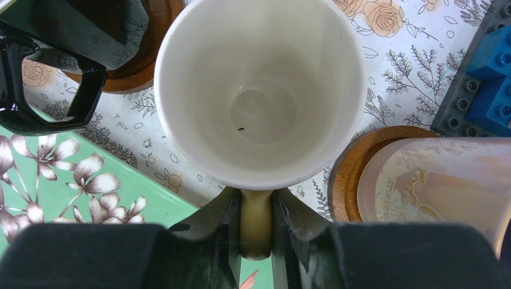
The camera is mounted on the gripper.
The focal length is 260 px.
The brown coaster located at (371, 141) lies to the gripper's right.
Distance from the fingertips to the cream-lined cup located at (260, 71): 2.4 inches.
The remaining forward travel before the fingers are even with the brown coaster located at (371, 141) is 1.9 inches.
